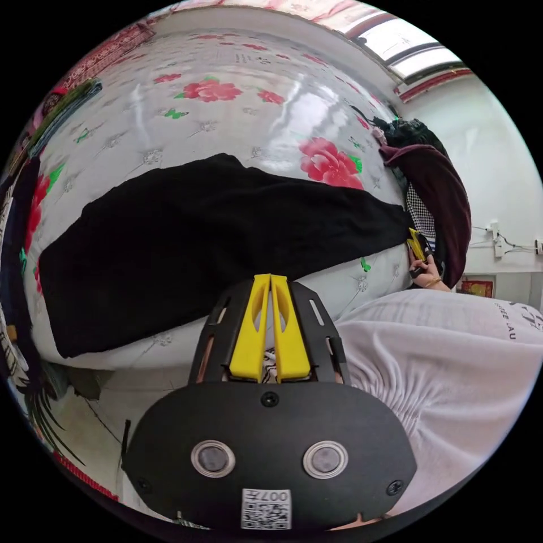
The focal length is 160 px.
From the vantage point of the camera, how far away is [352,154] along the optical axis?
0.32 metres

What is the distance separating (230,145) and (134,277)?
9.27 inches

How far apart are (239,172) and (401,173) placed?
1.984 ft

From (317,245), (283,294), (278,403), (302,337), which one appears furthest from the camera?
(317,245)

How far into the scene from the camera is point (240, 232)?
193 mm

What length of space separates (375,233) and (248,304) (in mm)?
343

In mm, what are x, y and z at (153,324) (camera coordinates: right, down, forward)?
(-139, 56, 146)

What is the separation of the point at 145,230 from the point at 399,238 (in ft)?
1.83

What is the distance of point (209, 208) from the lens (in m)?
0.17

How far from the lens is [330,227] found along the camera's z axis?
0.826 ft

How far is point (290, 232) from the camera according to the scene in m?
0.22

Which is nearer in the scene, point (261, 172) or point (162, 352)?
point (162, 352)

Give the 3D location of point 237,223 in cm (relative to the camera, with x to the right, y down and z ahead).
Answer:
(-4.7, -6.4, 19.1)

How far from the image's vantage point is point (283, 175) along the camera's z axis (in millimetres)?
233

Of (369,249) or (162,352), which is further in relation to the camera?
(369,249)

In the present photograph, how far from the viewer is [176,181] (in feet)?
0.50

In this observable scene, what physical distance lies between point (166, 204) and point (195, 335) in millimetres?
160

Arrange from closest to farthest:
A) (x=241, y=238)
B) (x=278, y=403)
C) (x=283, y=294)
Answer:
(x=278, y=403)
(x=283, y=294)
(x=241, y=238)

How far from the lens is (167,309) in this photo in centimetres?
15.4

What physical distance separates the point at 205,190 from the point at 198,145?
0.10 metres

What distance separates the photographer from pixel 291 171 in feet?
0.78

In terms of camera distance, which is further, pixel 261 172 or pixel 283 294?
pixel 261 172

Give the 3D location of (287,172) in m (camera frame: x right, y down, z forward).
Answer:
(0.022, -0.172, 0.236)
